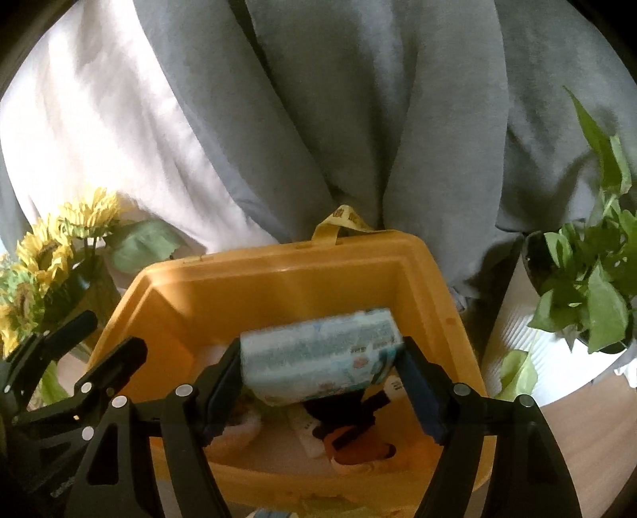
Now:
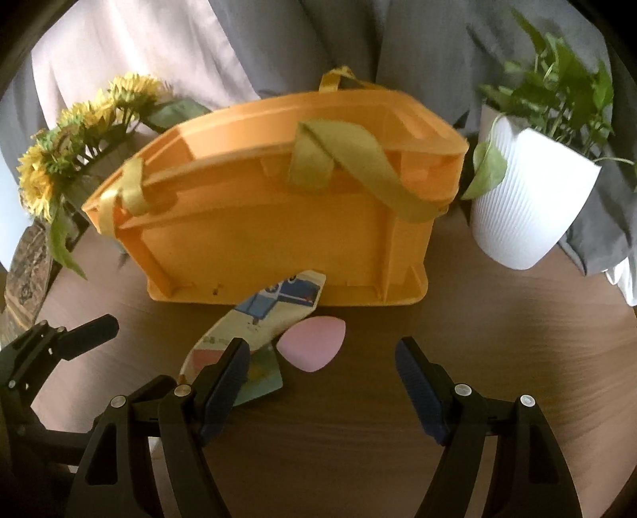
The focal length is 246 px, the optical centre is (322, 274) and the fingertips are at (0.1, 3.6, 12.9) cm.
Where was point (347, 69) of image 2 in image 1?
[349, 213]
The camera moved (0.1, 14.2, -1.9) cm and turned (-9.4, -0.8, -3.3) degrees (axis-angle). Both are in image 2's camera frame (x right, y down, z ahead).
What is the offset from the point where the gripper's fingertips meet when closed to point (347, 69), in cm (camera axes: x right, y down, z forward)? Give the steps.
Match in image 1: (349, 213)
Lens distortion: too large to triangulate
Depth ≈ 19.5 cm
Right of the camera ≈ 2.8 cm
Down from the camera ≈ -22.1 cm
From the fingertips = (right, down, depth) − fingertips = (2.8, -22.1, 19.5) − (0.1, 3.6, 12.9) = (2.7, -25.7, 6.6) cm
Between the fingers? no
